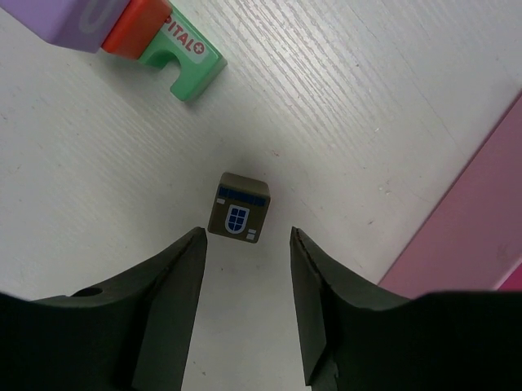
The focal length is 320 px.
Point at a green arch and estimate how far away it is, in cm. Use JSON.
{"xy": [189, 72], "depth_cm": 15.2}
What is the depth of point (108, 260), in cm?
21.5
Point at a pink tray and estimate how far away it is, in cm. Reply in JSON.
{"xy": [483, 221], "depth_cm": 16.6}
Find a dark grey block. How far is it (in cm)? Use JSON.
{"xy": [239, 208], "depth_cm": 17.4}
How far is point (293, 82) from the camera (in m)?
0.182
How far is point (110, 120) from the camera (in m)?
0.186
